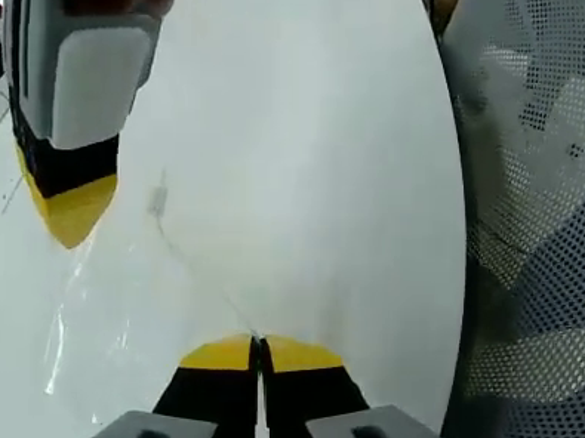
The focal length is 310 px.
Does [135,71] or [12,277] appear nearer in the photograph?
[135,71]

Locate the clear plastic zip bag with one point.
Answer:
[120, 293]

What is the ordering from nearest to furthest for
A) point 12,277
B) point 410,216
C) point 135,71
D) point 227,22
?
1. point 135,71
2. point 410,216
3. point 12,277
4. point 227,22

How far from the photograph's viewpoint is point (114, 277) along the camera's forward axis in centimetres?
23.2

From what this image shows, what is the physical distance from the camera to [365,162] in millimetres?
221

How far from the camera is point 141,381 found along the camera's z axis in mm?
182

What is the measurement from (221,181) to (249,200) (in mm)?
35

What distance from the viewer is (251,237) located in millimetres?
217

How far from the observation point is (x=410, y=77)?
0.248 meters

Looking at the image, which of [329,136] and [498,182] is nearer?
[498,182]

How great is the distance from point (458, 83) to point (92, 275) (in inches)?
14.44

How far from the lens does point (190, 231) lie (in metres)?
0.234

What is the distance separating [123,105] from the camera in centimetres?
6.3

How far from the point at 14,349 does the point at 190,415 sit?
0.333 meters

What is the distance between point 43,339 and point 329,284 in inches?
10.79

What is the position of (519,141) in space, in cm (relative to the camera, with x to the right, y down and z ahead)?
(15.0, -4.5, 16.0)

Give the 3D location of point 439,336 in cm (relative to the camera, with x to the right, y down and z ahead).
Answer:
(8.3, 6.6, 15.3)

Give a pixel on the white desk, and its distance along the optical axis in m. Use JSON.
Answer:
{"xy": [335, 101], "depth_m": 0.259}

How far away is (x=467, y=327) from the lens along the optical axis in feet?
0.513
